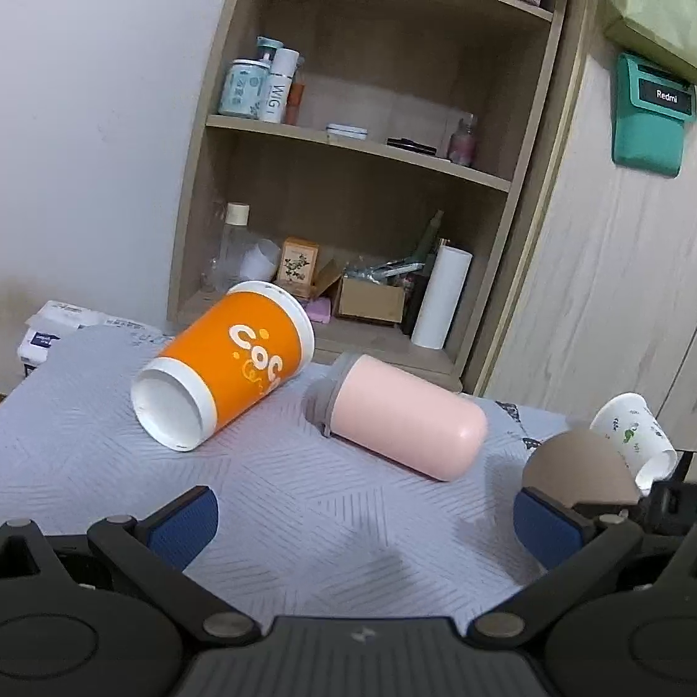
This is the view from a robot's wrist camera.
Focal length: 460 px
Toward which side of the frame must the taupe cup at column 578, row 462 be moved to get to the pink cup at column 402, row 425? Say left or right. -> Left.
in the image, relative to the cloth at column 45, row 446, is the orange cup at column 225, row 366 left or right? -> Right.
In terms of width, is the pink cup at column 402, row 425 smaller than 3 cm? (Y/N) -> N.
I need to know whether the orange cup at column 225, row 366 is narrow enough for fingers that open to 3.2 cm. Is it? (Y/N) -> N.
